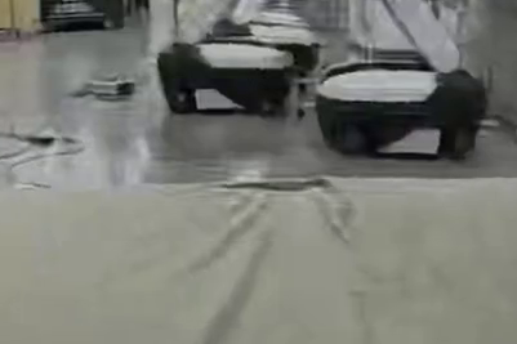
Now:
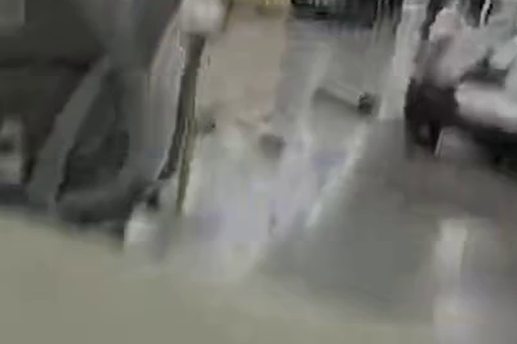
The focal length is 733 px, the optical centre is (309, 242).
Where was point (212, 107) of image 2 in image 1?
out of view
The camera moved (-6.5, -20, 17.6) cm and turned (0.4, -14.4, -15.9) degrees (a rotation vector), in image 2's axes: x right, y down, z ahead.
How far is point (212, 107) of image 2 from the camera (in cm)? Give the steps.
Match in image 1: out of view, so can't triangulate
Depth by eye ≈ 370.2 cm
